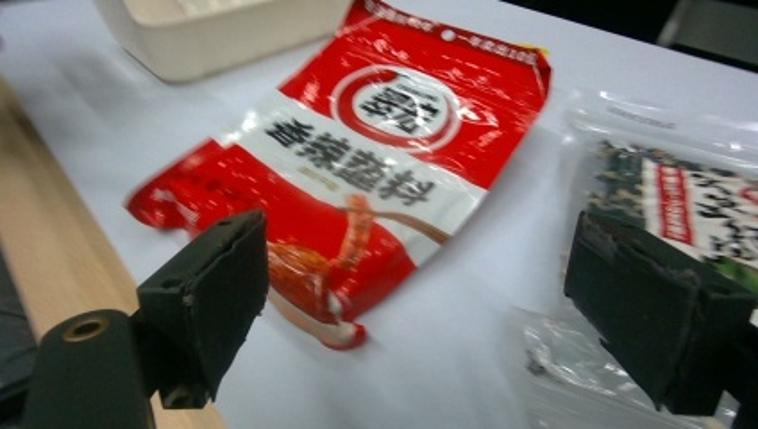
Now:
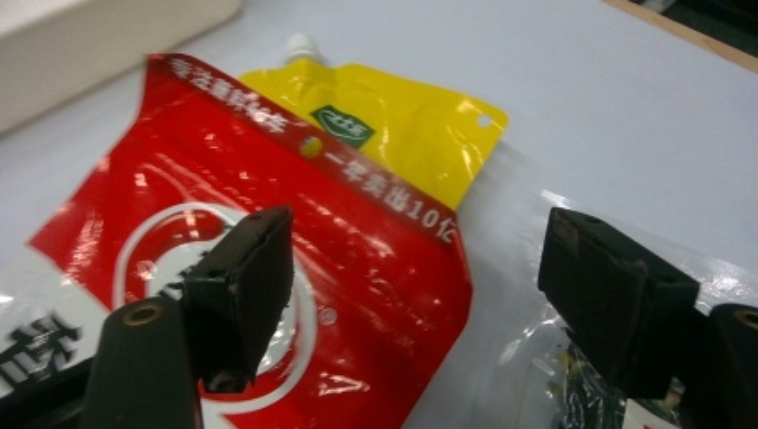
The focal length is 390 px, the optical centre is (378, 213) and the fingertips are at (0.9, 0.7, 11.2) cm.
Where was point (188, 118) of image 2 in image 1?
[372, 29]
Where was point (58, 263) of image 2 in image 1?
[294, 98]
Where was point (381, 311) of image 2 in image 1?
[497, 101]
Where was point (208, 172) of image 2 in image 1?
[385, 53]
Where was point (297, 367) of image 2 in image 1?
[453, 127]
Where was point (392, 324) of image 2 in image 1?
[503, 105]
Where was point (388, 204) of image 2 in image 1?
[496, 53]
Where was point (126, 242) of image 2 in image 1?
[336, 86]
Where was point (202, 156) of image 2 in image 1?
[381, 46]
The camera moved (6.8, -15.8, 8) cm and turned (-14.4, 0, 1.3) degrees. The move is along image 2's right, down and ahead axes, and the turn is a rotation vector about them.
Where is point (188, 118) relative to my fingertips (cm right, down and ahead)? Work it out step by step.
Match in image 1: (372, 29)
Lens distortion: small
Corrected for the turn = (372, 29) rotated by (14.4, 0, -1.3) degrees = (365, -110)
Shift in y = -110 − 118 = -228 px
Pixels from centre = -110 − 213 = -323 px
Depth = (focal length × move down − pixels from centre × move ahead) ÷ shift = (390 × (-15.8) − (-323) × 8) ÷ (-228) = (-6162 − (-2584)) ÷ (-228) = -3578 ÷ (-228) = 15.7 cm
Right of the camera = (x − centre x) × depth ÷ focal length = (188 − 378) × 15.7 ÷ 390 = -7.6 cm
Down from the camera = (y − centre y) × depth ÷ focal length = (118 − 213) × 15.7 ÷ 390 = -3.8 cm
From the fingertips = (right, down, depth) − fingertips = (-7.6, -3.8, 15.7) − (0.9, 0.7, 11.2) = (-8.5, -4.5, 4.5) cm
Between the fingers? no
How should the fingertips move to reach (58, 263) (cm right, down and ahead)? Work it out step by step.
Match in image 1: (294, 98)
Lens distortion: small
Corrected for the turn = (294, 98) rotated by (14.4, 0, -1.3) degrees = (280, -17)
Shift in y = -17 − 263 = -280 px
Pixels from centre = -17 − 213 = -230 px
Depth = (focal length × move down − pixels from centre × move ahead) ÷ shift = (390 × (-15.8) − (-230) × 8) ÷ (-280) = (-6162 − (-1840)) ÷ (-280) = -4322 ÷ (-280) = 15.4 cm
Right of the camera ≈ -12.8 cm
Down from the camera ≈ 2.0 cm
From the fingertips = (right, down, depth) − fingertips = (-12.8, 2.0, 15.4) − (0.9, 0.7, 11.2) = (-13.7, 1.3, 4.2) cm
Between the fingers? no
